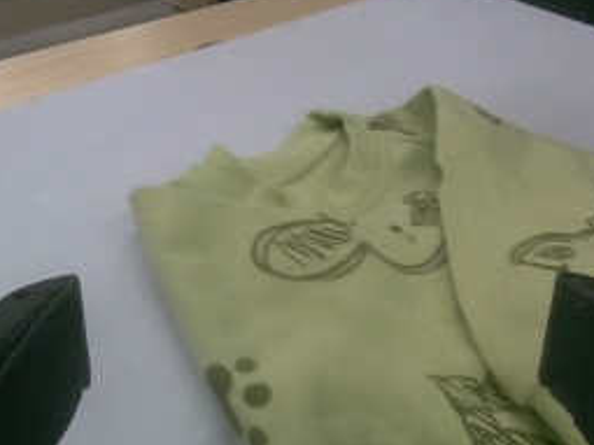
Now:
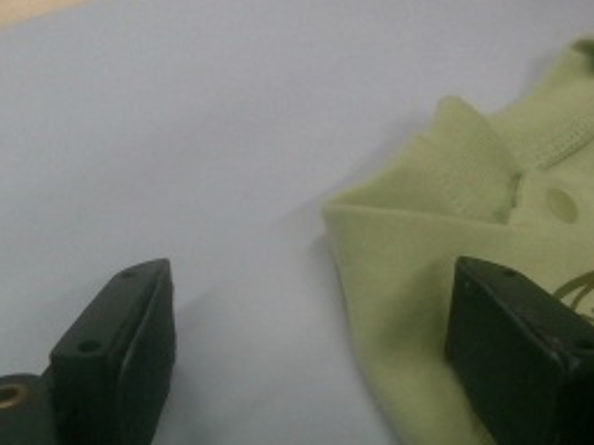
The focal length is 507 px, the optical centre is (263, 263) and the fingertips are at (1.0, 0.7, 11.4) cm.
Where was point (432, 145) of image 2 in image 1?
[200, 170]
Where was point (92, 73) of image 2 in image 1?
out of view
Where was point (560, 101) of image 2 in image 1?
[298, 146]
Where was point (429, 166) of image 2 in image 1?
[196, 180]
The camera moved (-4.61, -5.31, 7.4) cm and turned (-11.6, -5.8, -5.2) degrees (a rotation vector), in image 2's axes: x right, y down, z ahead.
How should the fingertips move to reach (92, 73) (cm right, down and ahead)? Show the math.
Same point in image 1: out of view, so can't triangulate
Estimated depth ~ 15.4 cm
Right of the camera = (x - centre x) * depth / focal length = (92 - 263) * 15.4 / 507 = -5.2 cm
Down from the camera = (y - centre y) * depth / focal length = (73 - 263) * 15.4 / 507 = -5.8 cm
Offset = (right, down, depth) - fingertips = (-5.2, -5.8, 15.4) - (1.0, 0.7, 11.4) = (-6.2, -6.5, 4.0) cm
Is that point where the fingertips would close? no
